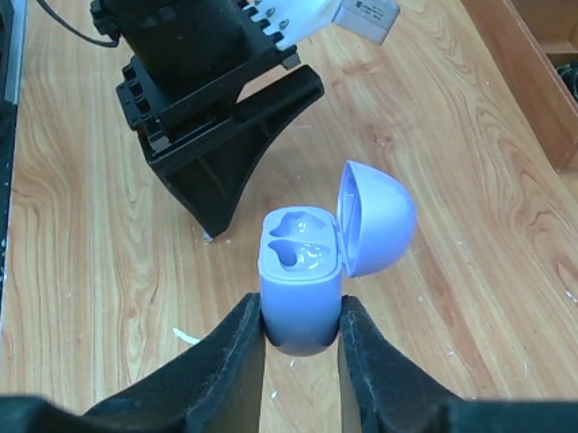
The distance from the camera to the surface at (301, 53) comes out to 49 cm.
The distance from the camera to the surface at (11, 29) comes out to 49 cm.
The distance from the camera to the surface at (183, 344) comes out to 31 cm.
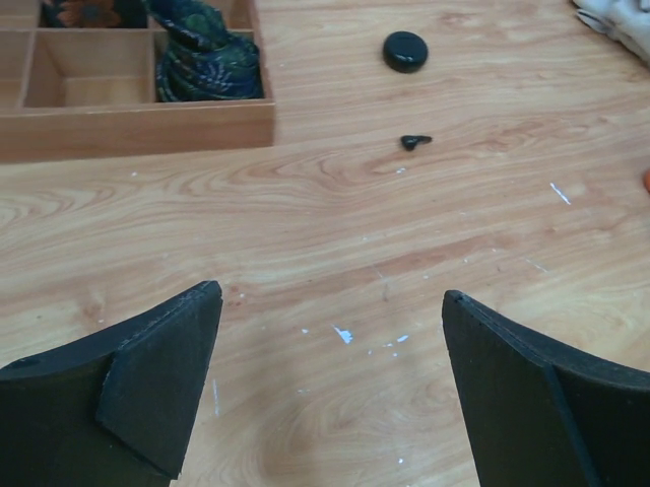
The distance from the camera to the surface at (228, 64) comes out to 29 cm.
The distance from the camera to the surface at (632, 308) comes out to 33 cm.
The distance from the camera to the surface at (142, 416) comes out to 9 cm.
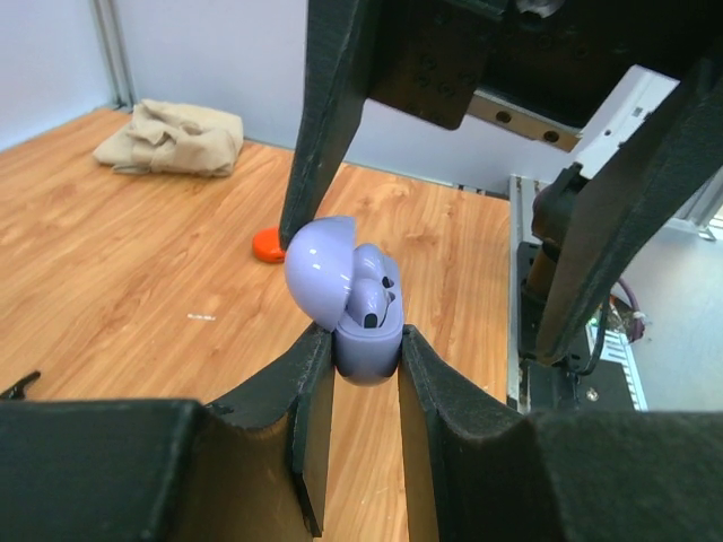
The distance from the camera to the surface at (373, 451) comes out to 34 cm.
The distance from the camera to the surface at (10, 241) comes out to 47 cm.
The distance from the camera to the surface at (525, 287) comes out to 49 cm.
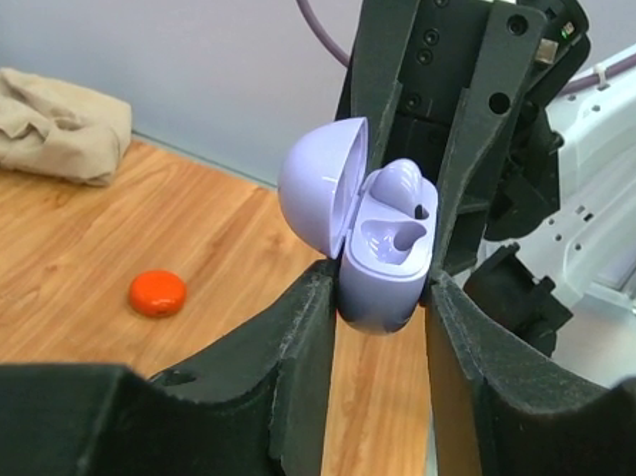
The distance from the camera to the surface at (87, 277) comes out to 54 cm.
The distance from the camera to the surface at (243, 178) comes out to 75 cm.
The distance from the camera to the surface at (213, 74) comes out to 78 cm.
